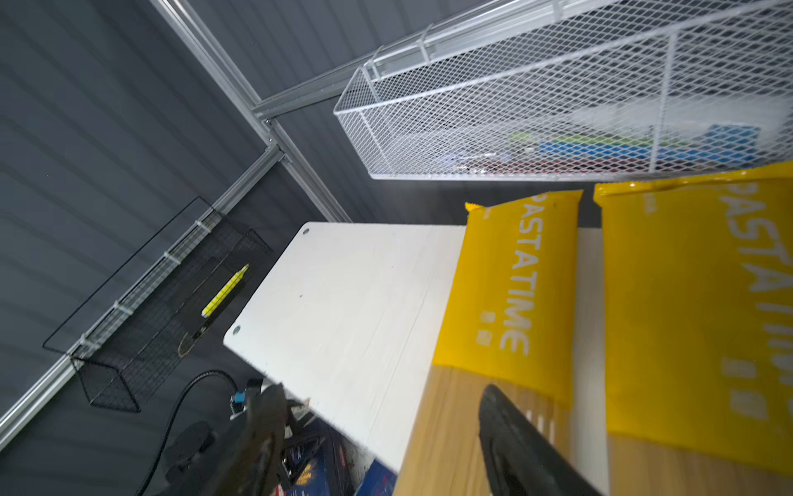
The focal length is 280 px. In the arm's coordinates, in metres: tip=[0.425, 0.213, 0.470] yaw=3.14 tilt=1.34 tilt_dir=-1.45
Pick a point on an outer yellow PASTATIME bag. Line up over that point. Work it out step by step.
Outer yellow PASTATIME bag: at (505, 339)
Spot straight below the gripper: (453, 460)
Error right in the picture ≈ 0.044 m
Error up in the picture ≈ 0.049 m
Picture right, in the arm's axes = (cos(yaw), sin(yaw)) = (cos(3.14), sin(3.14)) = (-1.000, 0.002)
Picture up, in the arm's axes = (-sin(yaw), cos(yaw)) = (-0.002, -1.000)
Move = error right × picture right + error up × picture up = 0.044 × (-1.000, 0.002) + 0.049 × (-0.002, -1.000) = (-0.044, -0.049) m
Goal = tip + move = (0.425, 0.213) + (-0.044, -0.049) = (0.381, 0.164) m
Length of the move = √((-0.044)² + (-0.049)²) = 0.066 m
Lined up before moving (within 0.02 m)? 0.066 ≥ 0.02, so no
